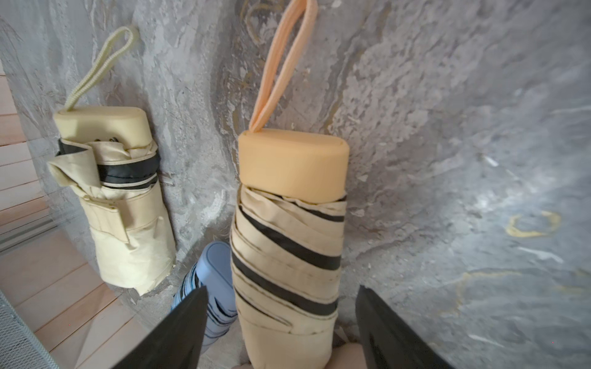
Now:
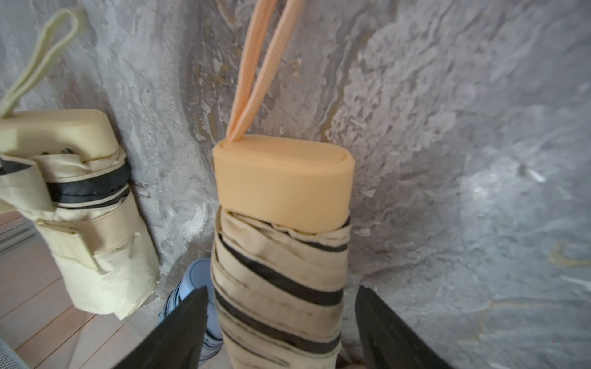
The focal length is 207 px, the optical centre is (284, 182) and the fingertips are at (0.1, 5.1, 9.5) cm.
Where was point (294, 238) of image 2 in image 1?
[300, 206]
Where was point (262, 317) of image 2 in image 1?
[271, 277]
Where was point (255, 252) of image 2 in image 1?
[268, 219]
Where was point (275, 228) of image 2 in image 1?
[285, 199]
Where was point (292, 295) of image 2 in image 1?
[297, 257]
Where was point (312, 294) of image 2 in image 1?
[313, 256]
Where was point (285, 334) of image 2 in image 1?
[289, 293]
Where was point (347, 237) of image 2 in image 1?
[344, 211]
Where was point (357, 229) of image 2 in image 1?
[353, 210]
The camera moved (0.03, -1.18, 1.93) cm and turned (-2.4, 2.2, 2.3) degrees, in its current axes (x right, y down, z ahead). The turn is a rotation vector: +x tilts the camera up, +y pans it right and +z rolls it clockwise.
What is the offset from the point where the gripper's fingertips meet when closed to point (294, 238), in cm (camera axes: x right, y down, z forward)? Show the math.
Same point in image 1: (300, 206)
Lens distortion: small
Without the rotation = (300, 206) rotated by (2.4, -2.2, -2.3) degrees = (293, 197)
Disparity in y = 197 - 238 = -41 px
Pixels from centre = 197 - 182 = 15 px
Depth = (focal length * move down - pixels from centre * move ahead) / disparity = (207 * (-1.18) - 15 * 1.93) / (-41) = (-244.26 - 28.95) / (-41) = -273.21 / (-41) = 6.7 cm
Right of the camera = (x - centre x) * depth / focal length = (294 - 284) * 6.7 / 207 = 0.3 cm
Down from the camera = (y - centre y) * depth / focal length = (238 - 182) * 6.7 / 207 = 1.8 cm
From the fingertips = (right, down, depth) - fingertips = (0.3, 1.8, 6.7) - (0.1, 5.1, 9.5) = (0.2, -3.3, -2.8) cm
Between the fingers? no
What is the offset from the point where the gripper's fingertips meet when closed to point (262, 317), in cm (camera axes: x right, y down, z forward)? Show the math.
Same point in image 1: (271, 277)
Lens distortion: small
Without the rotation = (271, 277) rotated by (2.4, -2.2, -2.3) degrees = (267, 268)
Disparity in y = 268 - 317 = -49 px
Pixels from centre = 268 - 182 = 86 px
Depth = (focal length * move down - pixels from centre * move ahead) / disparity = (207 * (-1.18) - 86 * 1.93) / (-49) = (-244.26 - 165.98) / (-49) = -410.24 / (-49) = 8.4 cm
Right of the camera ≈ -0.9 cm
Down from the camera ≈ 5.1 cm
From the fingertips = (right, down, depth) - fingertips = (-0.9, 5.1, 8.4) - (0.1, 5.1, 9.5) = (-1.0, 0.0, -1.1) cm
Between the fingers? yes
